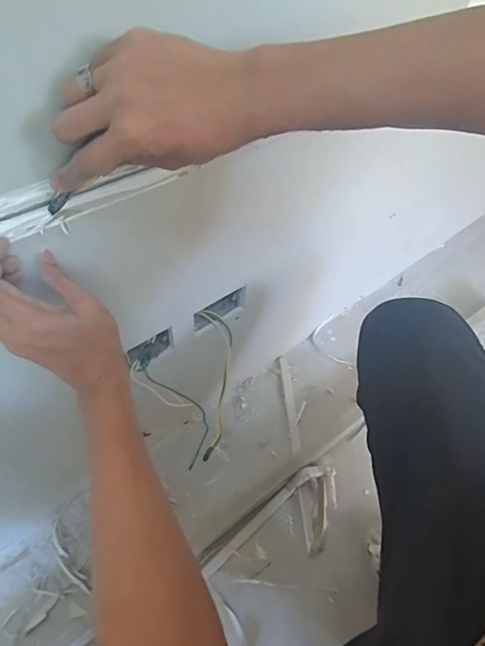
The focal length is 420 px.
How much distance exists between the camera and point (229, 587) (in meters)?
0.688

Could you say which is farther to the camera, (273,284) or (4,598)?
(273,284)

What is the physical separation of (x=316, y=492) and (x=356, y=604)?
0.181 meters

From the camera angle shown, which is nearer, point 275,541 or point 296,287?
point 275,541

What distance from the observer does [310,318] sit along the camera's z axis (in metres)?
1.018

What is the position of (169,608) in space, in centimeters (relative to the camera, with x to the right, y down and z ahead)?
(-4.9, 19.4, 28.4)

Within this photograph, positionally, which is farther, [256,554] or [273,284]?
[273,284]

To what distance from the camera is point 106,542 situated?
309mm

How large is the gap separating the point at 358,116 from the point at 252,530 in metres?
0.686

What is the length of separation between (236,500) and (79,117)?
2.020ft

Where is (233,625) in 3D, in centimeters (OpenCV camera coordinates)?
(-1.4, 47.4, 65.6)

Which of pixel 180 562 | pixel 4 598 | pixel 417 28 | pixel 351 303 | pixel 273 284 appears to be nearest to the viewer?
pixel 417 28

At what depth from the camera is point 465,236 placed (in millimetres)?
1201

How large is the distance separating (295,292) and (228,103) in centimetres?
67.8

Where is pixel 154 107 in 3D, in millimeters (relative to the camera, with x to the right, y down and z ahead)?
(-60, -147, 286)

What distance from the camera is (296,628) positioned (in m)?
0.662

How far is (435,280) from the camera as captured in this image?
112.4 centimetres

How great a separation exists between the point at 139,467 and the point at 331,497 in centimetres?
52.7

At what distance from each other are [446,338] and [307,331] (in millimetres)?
514

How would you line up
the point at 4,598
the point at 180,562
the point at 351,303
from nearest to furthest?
1. the point at 180,562
2. the point at 4,598
3. the point at 351,303

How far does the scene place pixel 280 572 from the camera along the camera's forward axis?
2.335ft

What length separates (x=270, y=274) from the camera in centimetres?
90.1

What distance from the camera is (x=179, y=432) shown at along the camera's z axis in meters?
0.789
